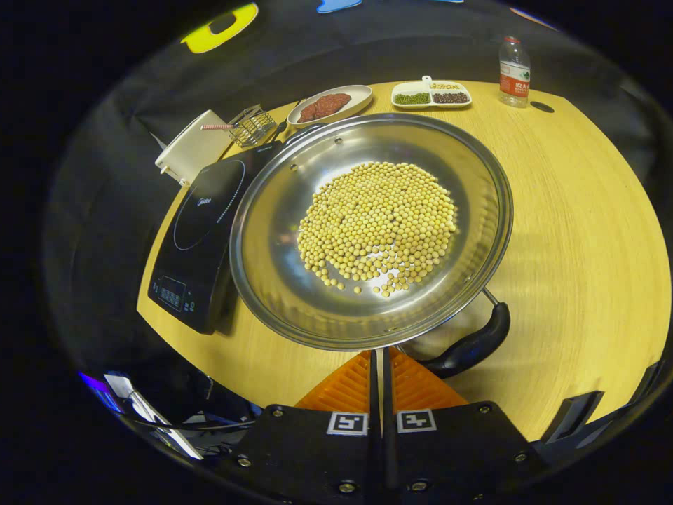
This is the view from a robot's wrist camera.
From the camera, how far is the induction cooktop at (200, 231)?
Around 32.3 cm.
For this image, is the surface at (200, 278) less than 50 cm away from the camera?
Yes.
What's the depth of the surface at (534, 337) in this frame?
Around 13.6 cm.
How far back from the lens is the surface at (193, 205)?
Around 37.7 cm.
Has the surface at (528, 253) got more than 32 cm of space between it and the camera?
No.
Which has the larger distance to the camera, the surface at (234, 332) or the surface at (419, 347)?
The surface at (234, 332).
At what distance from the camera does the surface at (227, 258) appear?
Around 28.2 cm.
